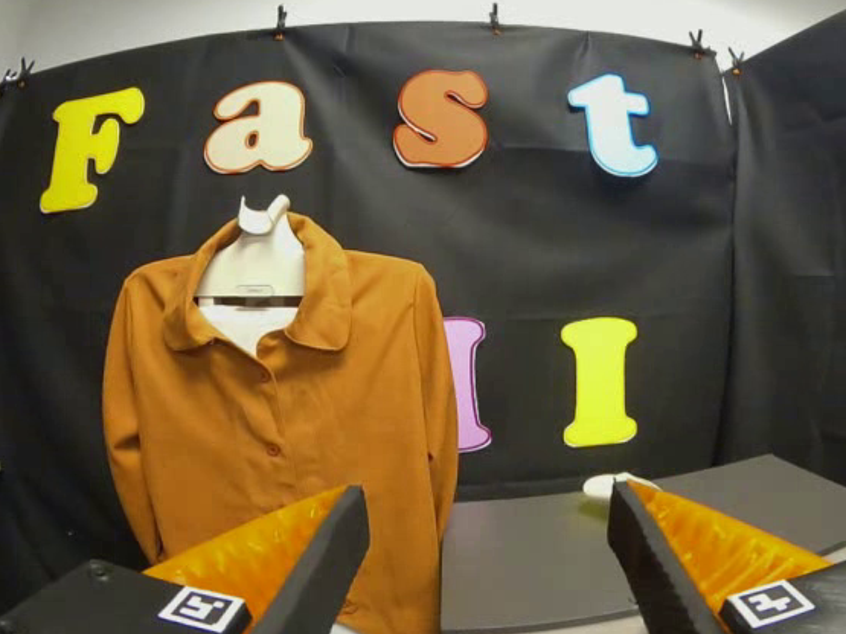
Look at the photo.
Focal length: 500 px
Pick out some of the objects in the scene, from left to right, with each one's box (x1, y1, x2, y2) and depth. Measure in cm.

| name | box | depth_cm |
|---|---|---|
| small white object | [195, 195, 305, 299] | 55.0 |
| pink letter | [444, 317, 491, 453] | 100.1 |

